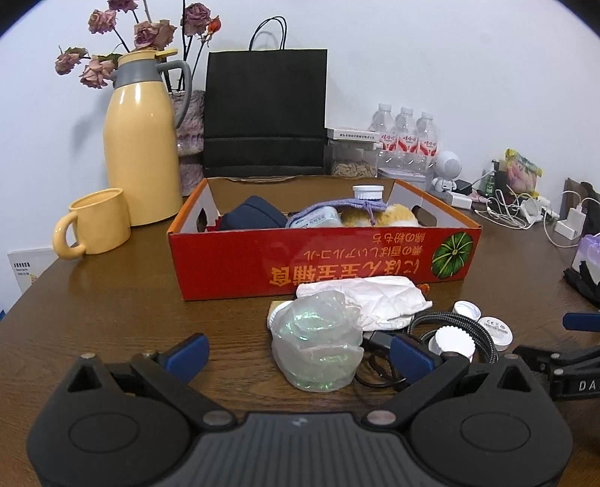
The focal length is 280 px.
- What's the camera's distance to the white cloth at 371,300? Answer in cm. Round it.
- about 23 centimetres
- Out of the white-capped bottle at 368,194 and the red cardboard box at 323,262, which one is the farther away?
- the white-capped bottle
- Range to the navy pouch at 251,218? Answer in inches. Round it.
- about 12 inches
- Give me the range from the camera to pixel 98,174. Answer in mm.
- about 601 millimetres
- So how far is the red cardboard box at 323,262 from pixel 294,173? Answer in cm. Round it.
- about 37 centimetres
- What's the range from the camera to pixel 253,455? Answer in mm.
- about 47 millimetres
